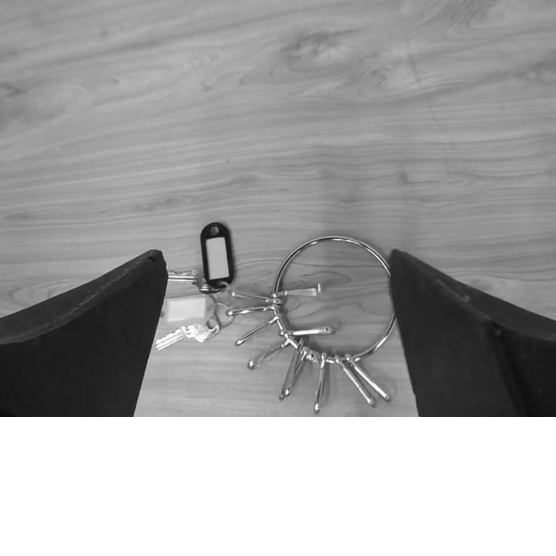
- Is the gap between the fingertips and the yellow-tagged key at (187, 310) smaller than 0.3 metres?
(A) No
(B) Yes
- (B)
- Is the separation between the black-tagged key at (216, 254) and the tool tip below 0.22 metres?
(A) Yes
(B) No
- (A)
